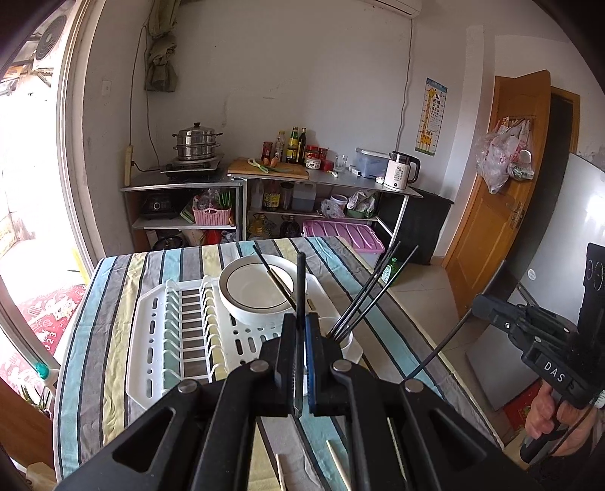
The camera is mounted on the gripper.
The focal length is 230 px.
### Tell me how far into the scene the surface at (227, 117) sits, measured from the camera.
130.4 centimetres

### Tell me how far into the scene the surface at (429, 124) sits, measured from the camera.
146.9 centimetres

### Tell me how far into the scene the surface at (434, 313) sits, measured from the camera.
148.2 centimetres

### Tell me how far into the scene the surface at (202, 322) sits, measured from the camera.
38.7 centimetres

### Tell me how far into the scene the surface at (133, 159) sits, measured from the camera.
102.9 centimetres

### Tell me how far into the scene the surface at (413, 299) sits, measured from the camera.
159.3 centimetres

